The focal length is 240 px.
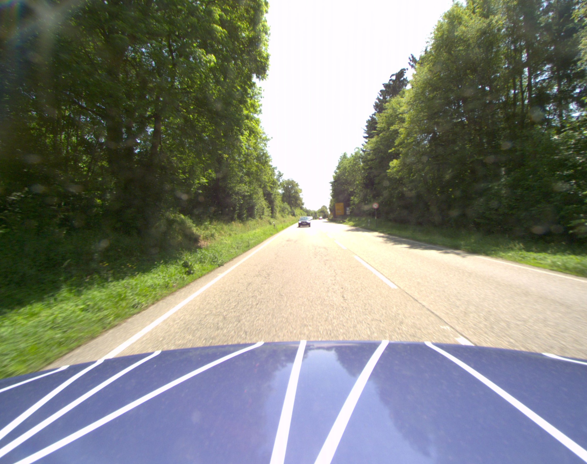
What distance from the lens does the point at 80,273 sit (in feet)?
22.7

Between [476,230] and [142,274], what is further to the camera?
[476,230]

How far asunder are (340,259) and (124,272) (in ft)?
23.1

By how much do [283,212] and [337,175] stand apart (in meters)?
20.2

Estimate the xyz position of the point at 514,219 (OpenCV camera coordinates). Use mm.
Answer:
(11631, -653, 12228)

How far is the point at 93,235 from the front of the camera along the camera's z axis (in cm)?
867

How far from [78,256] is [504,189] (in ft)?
64.4

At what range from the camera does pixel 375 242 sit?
564 inches

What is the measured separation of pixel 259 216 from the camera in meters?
36.5

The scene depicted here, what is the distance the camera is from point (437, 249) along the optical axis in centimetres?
1086

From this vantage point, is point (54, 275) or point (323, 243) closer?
point (54, 275)

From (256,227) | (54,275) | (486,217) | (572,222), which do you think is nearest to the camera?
(54,275)

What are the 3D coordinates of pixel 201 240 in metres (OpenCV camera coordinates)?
(-5.42, 0.48, 14.72)

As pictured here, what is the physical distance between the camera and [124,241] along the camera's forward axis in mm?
9375

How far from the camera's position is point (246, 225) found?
25.5 metres

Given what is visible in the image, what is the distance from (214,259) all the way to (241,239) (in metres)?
7.46

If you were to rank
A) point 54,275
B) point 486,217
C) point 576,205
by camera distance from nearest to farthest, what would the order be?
point 54,275 → point 576,205 → point 486,217

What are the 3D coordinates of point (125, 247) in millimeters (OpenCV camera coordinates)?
(-5895, 512, 8850)

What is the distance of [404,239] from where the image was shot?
15.0 meters

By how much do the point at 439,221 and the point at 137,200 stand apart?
2026cm

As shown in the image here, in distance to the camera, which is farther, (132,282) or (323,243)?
(323,243)

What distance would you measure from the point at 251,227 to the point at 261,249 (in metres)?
14.6

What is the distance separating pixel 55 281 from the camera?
601 centimetres
